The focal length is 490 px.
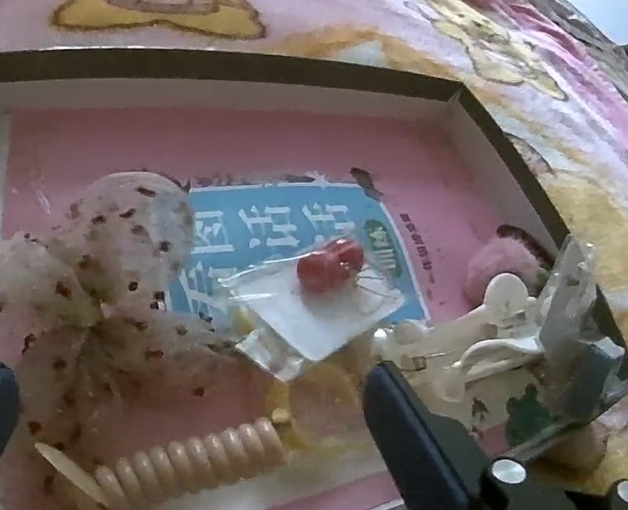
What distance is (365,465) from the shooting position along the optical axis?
6.85 inches

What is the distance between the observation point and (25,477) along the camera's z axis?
0.126 m

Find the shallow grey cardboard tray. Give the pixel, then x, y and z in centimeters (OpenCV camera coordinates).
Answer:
[221,64], at (-4.7, -10.3, 24.9)

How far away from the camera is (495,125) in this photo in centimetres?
30.2

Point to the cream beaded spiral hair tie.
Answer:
(189, 455)

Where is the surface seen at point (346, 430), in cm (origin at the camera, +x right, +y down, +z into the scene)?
(1.4, 6.3, 17.0)

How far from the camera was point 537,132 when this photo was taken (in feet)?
1.365

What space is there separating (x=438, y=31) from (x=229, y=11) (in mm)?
243

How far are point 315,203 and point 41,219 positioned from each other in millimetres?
130

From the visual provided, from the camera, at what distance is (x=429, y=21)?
479mm

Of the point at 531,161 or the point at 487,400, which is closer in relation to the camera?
the point at 487,400

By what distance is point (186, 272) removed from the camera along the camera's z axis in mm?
194

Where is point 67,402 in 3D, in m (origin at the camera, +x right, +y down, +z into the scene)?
(-0.073, 0.046, 0.131)

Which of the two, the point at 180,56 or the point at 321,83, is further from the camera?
the point at 321,83

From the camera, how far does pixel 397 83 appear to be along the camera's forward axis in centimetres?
30.3

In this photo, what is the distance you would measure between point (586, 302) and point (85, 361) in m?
0.192

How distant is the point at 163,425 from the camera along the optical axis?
155mm

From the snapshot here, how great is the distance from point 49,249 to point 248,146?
0.140 m

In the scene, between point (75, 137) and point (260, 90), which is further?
point (260, 90)
